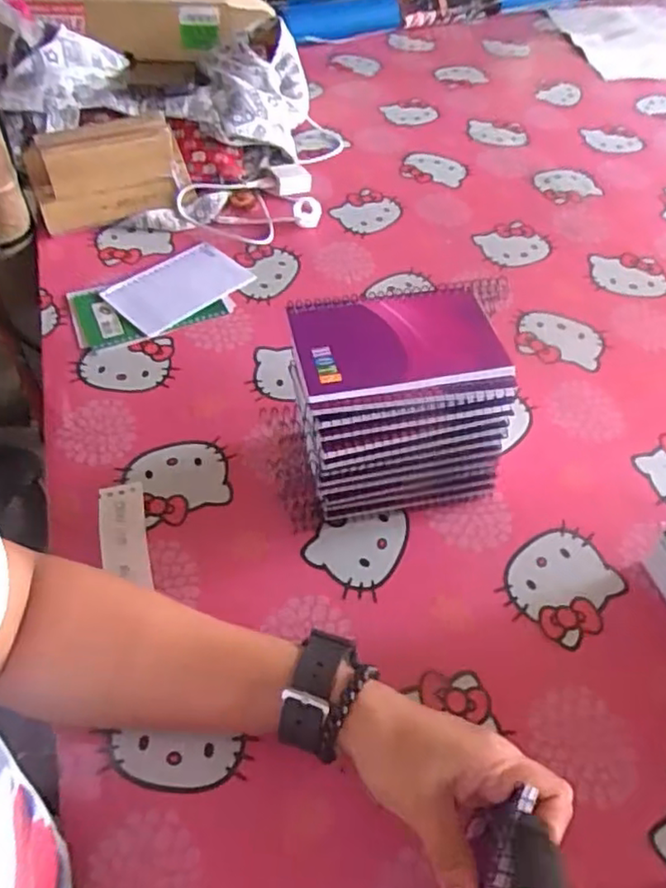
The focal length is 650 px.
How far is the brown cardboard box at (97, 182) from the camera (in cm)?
68.0
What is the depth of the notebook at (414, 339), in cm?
42.1
